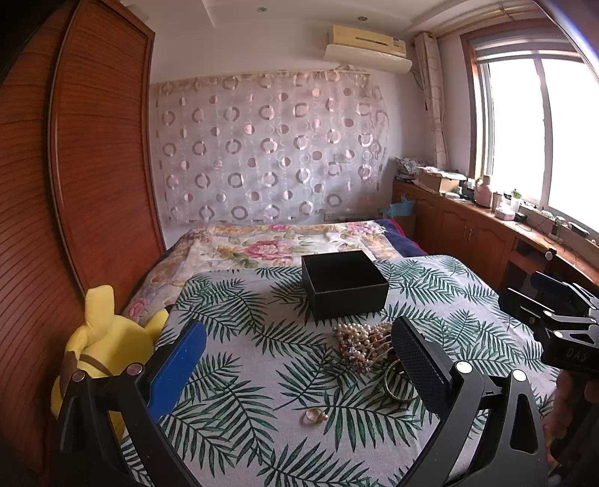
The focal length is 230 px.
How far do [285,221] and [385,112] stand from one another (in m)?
1.549

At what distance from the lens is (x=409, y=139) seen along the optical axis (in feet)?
6.698

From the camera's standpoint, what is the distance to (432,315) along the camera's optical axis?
35.3cm

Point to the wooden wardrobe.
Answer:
[94, 169]

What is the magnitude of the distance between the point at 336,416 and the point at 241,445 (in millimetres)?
113

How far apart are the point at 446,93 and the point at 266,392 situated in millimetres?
2623

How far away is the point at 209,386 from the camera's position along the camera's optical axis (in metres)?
0.250

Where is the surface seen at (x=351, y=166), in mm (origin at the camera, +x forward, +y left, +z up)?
(2095, -511, 860)

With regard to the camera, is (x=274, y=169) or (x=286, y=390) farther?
(x=274, y=169)

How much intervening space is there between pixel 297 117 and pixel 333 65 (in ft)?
2.266

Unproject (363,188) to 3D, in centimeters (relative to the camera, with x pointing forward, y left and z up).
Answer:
(220.2, -65.4, 66.4)

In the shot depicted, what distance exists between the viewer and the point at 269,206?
7.156 feet

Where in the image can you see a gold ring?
[313,415]

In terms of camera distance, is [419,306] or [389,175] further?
[389,175]

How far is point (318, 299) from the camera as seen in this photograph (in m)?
0.342

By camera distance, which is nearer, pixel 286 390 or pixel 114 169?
pixel 286 390

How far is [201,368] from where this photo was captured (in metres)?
0.274

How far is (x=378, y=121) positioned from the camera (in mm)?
1921

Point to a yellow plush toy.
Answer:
(105, 337)

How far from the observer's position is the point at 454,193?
1.519m
